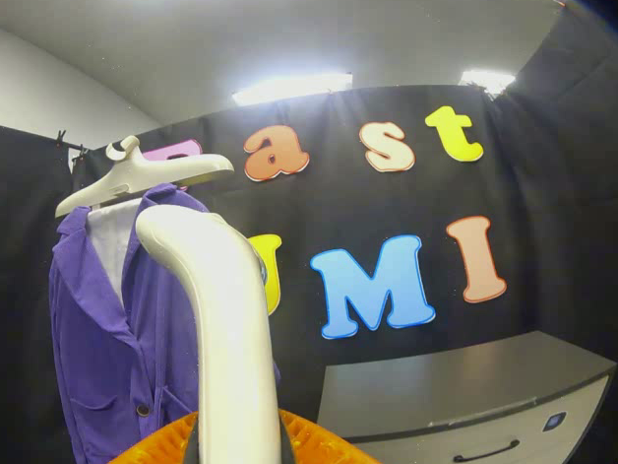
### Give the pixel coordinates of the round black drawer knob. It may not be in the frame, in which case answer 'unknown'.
unknown

### Can you see the grey cabinet? Yes or no?
yes

### what's the real distance the purple jacket located at (114, 351) to the spot at pixel (168, 155)
Give it in cm. It may not be in the frame, in which case answer 'unknown'.
96.4 cm

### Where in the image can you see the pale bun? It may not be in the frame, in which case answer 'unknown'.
unknown

### Does the spot at pixel (84, 133) appear deeper in the image than the spot at pixel (288, 290)? Yes or no?
yes

